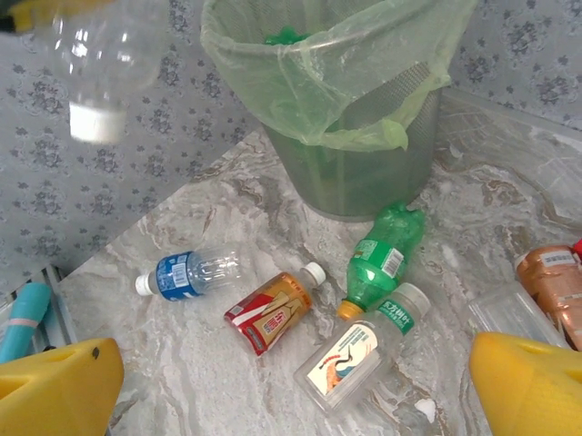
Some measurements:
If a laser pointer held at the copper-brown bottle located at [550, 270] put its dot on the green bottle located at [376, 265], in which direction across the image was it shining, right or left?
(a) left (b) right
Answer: a
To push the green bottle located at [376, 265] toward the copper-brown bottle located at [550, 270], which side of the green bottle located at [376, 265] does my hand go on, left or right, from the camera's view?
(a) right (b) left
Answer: b
